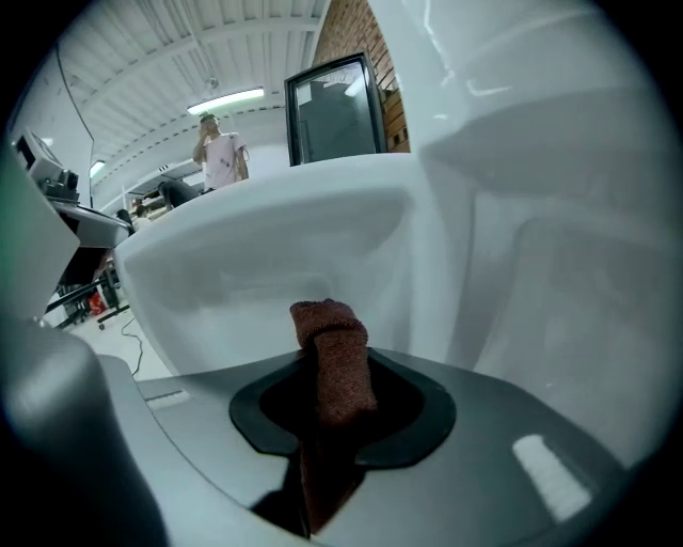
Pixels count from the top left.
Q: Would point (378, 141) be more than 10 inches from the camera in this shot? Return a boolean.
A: true
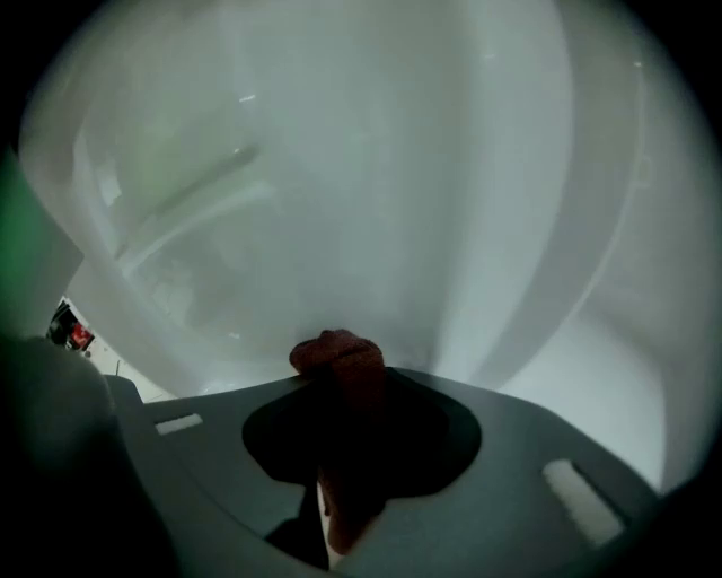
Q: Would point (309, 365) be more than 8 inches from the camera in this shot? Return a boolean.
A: false
